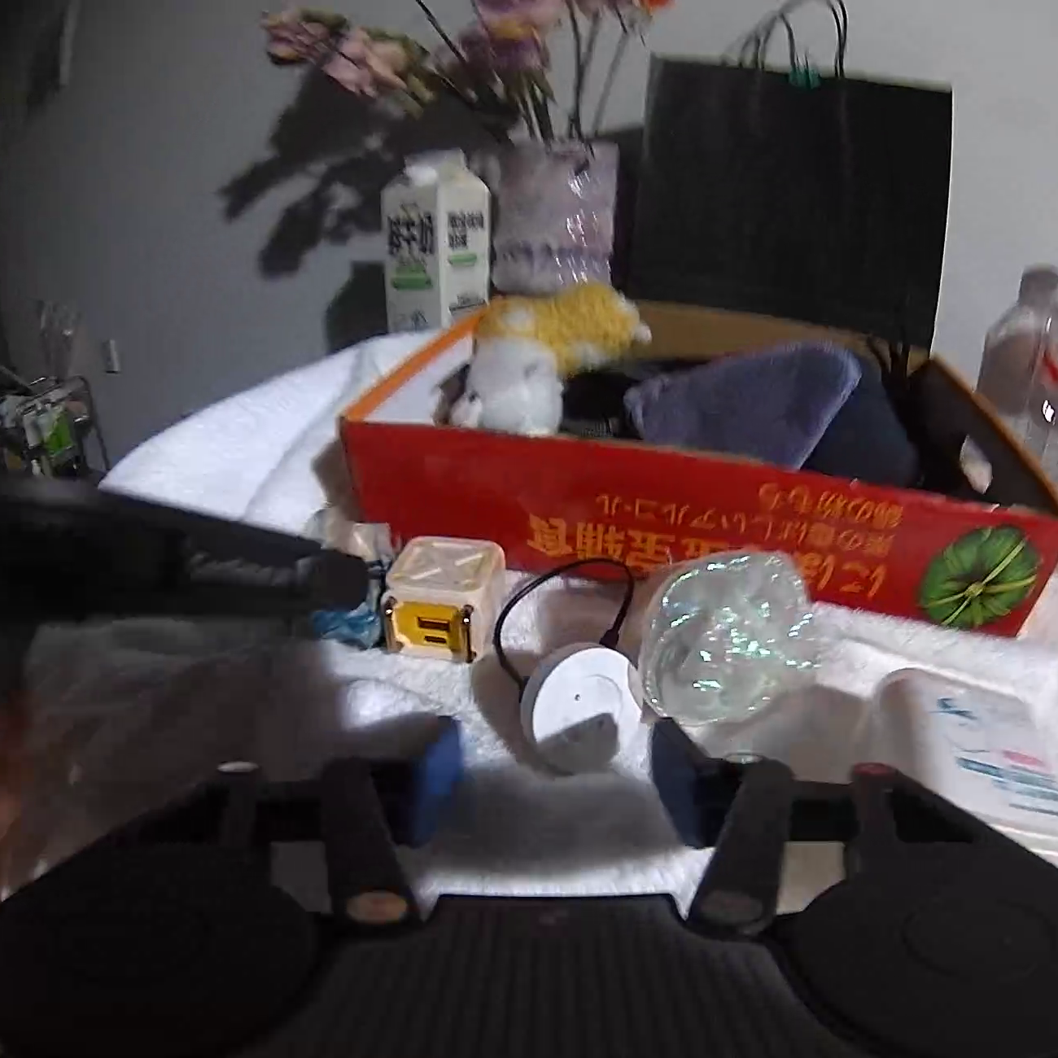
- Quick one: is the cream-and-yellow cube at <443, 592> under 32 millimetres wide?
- no
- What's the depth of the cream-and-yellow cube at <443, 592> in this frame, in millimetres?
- Estimated at 214 millimetres.
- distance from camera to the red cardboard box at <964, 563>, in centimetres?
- It's 20.6 centimetres away.
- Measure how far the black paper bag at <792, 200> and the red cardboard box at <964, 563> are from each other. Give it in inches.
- Around 12.9 inches.
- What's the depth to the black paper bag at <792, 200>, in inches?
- It's roughly 14.5 inches from the lens.
